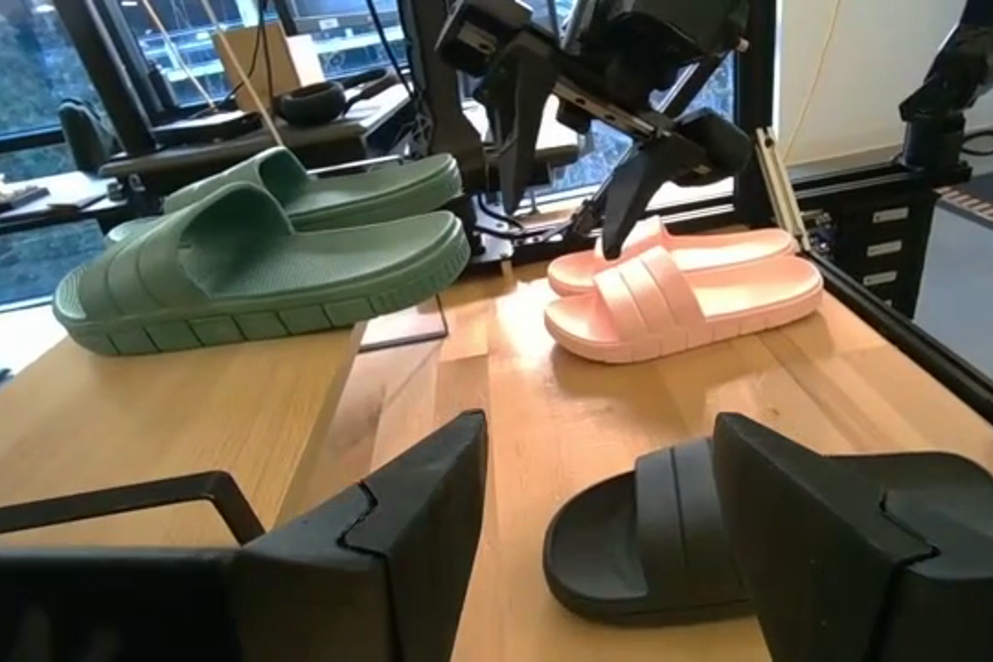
(1) Camera distance of the pale pink slide at (657, 311), in cm? No need to be exact. Answer in JSON.
Solution: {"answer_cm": 50}
(2) How big is the sideways gap from the hand to the pale pink slide at (657, 311), and which way, in cm? No need to be exact. Answer in JSON. Positive means right.
Solution: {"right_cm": 8}
(3) Describe the move, relative to the hand, that would put the fingertips at the green strap at (273, 168). In cm, please. No need to be exact. Answer in JSON. Count right and down and forward as positive.
Solution: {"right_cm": -21, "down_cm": -2, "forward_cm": 35}
(4) Tell me whether the askew black slide at (640, 570) sits left of the fingers. Answer in JSON.
Solution: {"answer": false}
(5) The green slide at (219, 278), left or right of the fingertips, and how much, in cm? No need to be exact. Answer in JSON. Use signs: + is right.
Solution: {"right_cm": -19}
